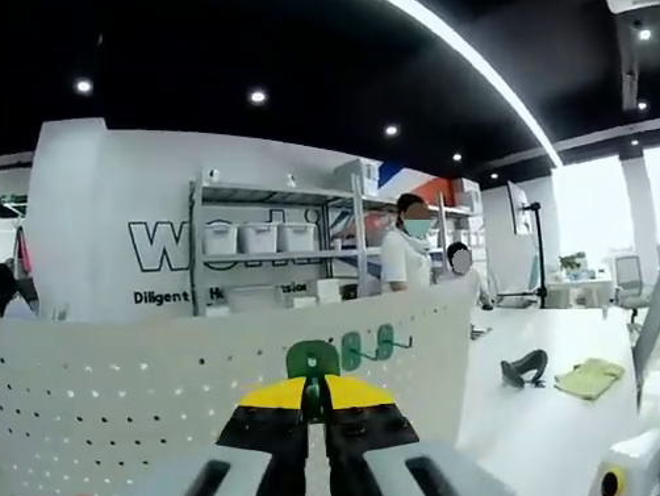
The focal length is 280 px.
- the white perforated mounting plate at (146, 386) depth (metres): 0.17
- lens-to-green hook assembly at (312, 359) distance (metres): 0.12
- point (87, 119) depth (from camera) (metres): 1.67
